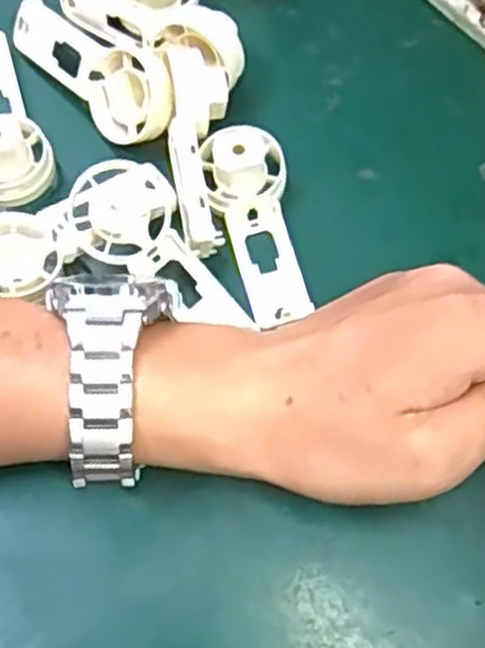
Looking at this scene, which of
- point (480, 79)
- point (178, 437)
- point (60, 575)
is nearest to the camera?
point (178, 437)

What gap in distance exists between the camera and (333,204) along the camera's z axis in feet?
1.184

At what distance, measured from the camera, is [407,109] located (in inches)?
14.89

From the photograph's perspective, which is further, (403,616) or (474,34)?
(474,34)

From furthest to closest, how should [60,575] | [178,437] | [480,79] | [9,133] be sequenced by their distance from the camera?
[480,79] > [9,133] > [60,575] > [178,437]

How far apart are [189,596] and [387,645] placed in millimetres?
76

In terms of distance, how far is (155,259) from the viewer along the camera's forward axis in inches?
12.87

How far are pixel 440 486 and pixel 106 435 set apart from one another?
0.360 feet

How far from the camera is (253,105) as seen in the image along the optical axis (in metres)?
0.373

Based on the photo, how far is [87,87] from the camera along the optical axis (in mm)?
368

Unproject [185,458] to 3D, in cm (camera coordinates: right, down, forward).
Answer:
(-2.0, 4.7, 27.3)

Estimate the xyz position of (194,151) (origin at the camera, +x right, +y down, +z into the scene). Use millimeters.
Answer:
(-20, -71, 335)

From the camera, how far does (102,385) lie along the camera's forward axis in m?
0.264

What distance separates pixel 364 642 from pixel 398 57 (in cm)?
26.9

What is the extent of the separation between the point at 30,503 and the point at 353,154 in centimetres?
20.8

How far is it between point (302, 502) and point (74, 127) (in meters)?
0.204

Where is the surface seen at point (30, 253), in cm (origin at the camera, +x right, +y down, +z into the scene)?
(-8.8, -2.9, 33.3)

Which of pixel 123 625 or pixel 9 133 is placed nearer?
pixel 123 625

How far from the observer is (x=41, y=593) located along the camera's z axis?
11.57 inches

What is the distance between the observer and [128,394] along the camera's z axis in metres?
0.265

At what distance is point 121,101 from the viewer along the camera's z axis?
365 millimetres

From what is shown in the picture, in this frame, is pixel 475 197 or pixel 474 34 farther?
pixel 474 34

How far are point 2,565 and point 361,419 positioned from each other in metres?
0.151
